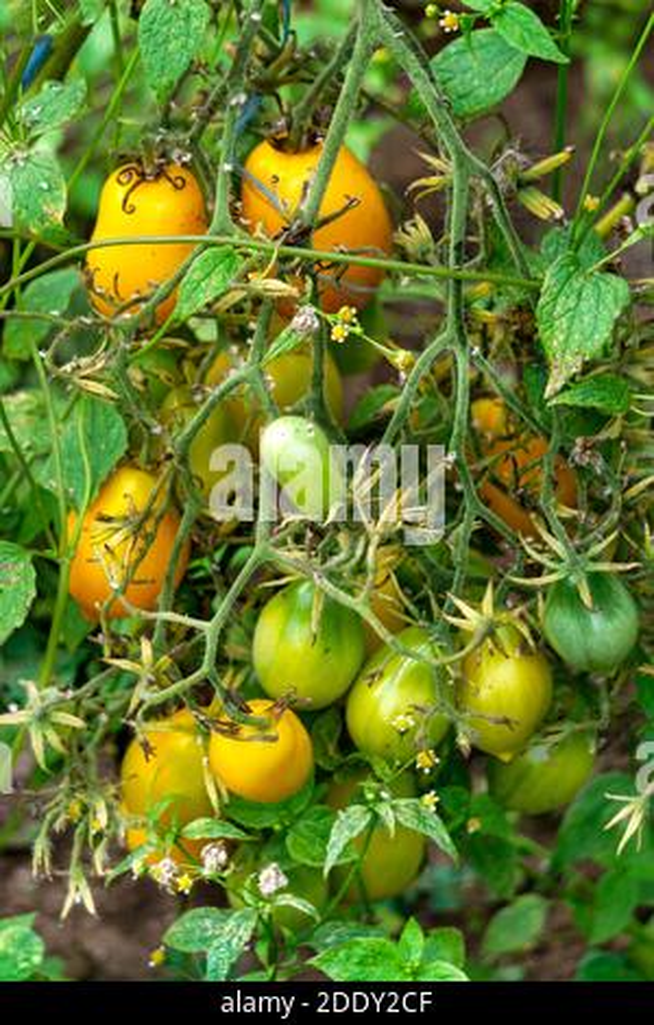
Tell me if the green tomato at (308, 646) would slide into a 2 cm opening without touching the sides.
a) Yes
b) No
b)
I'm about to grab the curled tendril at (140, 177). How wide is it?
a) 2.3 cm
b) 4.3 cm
a)
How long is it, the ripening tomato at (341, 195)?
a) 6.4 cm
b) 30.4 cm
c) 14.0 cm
a)
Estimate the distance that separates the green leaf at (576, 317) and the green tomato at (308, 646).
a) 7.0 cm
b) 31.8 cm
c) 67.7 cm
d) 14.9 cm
d)
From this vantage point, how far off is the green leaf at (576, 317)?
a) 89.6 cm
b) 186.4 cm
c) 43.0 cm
a)
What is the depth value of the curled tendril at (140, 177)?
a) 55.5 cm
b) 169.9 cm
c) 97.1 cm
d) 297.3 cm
c)
